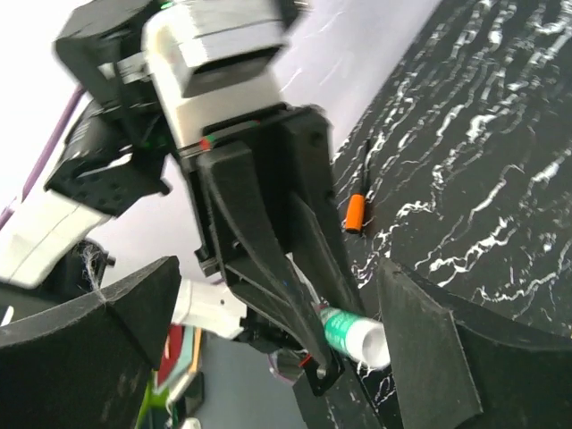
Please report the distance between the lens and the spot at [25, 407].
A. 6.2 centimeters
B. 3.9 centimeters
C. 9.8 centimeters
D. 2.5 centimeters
A

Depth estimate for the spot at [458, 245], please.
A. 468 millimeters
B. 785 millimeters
A

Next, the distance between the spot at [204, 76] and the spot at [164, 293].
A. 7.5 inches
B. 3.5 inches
B

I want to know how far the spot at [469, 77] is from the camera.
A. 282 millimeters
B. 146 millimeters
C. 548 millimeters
C

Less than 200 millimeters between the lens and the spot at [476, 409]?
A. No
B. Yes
B

